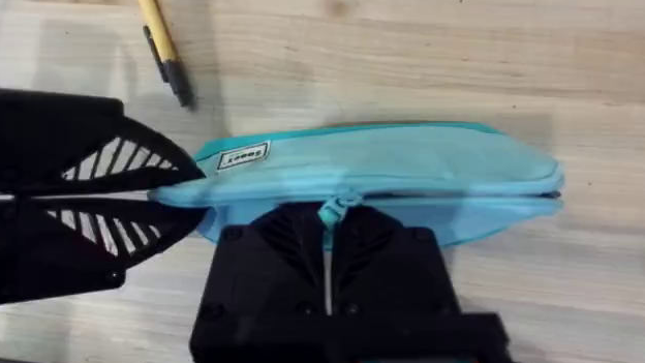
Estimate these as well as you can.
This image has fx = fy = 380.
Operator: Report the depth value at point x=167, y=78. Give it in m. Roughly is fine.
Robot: 0.27 m
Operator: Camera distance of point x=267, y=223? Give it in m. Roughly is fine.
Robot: 0.17 m
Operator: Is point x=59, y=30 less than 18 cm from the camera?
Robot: No
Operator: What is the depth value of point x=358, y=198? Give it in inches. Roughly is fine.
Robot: 7 in
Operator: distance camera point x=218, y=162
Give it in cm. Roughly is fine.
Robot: 24 cm
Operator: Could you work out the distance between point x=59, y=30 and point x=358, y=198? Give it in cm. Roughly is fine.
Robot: 27 cm
